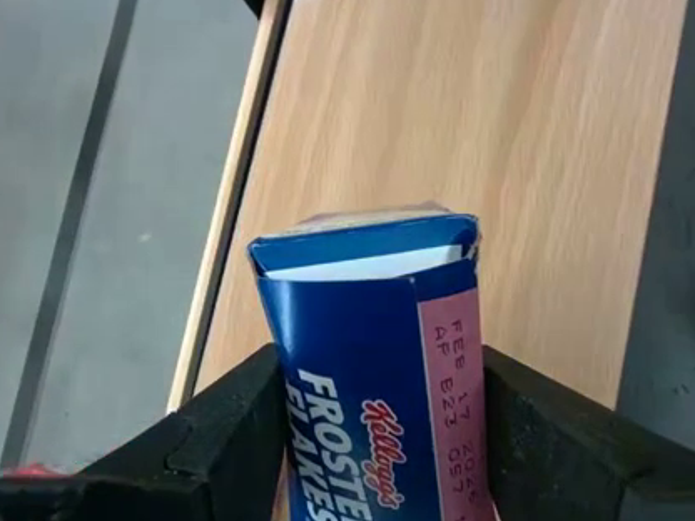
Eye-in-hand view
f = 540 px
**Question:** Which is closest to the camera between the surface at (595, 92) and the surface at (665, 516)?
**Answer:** the surface at (665, 516)

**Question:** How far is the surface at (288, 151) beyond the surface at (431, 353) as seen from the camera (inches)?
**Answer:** 8.2 inches

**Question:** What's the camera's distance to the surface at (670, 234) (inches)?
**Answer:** 10.4 inches

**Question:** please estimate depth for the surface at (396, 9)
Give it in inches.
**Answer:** 11.3 inches

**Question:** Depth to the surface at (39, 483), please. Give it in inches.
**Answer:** 1.4 inches

